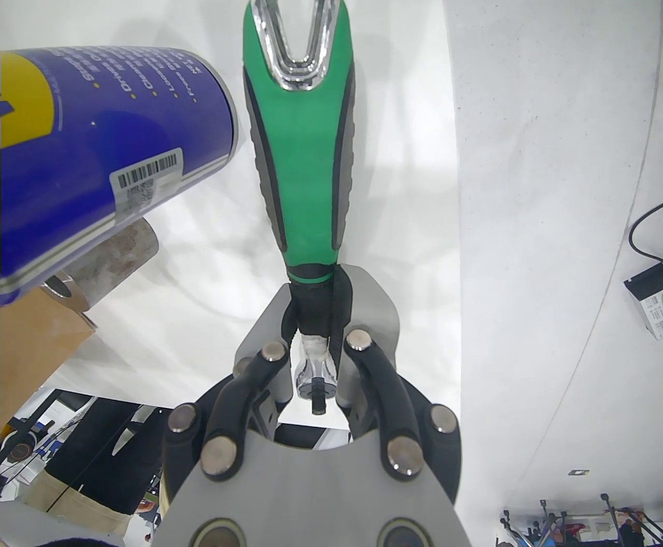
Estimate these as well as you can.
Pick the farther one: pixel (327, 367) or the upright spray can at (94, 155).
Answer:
Out of pixel (327, 367) and the upright spray can at (94, 155), the one further from the camera is pixel (327, 367).
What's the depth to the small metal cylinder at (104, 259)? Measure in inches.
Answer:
The depth of the small metal cylinder at (104, 259) is 4.7 in.
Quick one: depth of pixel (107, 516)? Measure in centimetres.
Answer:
From the viewpoint of this photo, pixel (107, 516) is 68.1 cm away.
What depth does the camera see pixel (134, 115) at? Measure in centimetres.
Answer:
Seen from the camera, pixel (134, 115) lies at a depth of 5.6 cm.
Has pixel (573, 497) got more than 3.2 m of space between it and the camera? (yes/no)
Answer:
No.
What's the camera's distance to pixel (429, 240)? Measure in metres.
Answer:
The distance from the camera to pixel (429, 240) is 0.106 m.
